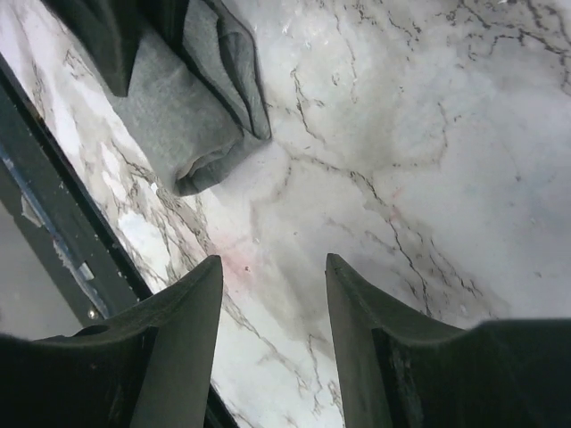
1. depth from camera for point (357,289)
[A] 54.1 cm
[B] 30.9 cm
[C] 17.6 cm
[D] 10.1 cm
D
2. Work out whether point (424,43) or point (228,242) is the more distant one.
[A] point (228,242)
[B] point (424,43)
A
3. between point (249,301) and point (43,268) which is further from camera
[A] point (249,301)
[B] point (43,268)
B
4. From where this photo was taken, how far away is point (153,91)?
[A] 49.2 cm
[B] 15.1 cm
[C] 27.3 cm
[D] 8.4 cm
B
